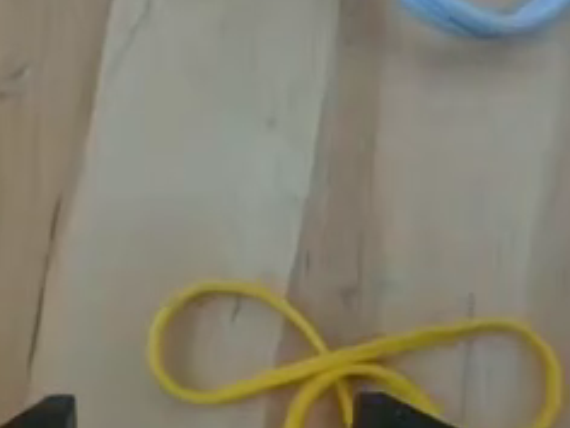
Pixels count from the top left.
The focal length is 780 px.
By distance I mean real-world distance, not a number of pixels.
d(the spot at (119, 73), the spot at (158, 192))	2.4 centimeters
the spot at (462, 134) depth	16.5 centimeters
depth reading for the spot at (368, 153)	16.1 centimeters
measured distance the spot at (76, 18) to the spot at (498, 322)	10.2 centimeters
depth at the spot at (119, 73)	15.2 centimeters
the spot at (76, 18) range from camera	15.1 centimeters
estimated depth of the spot at (233, 334)	15.1 centimeters
the spot at (158, 192) depth value	15.1 centimeters
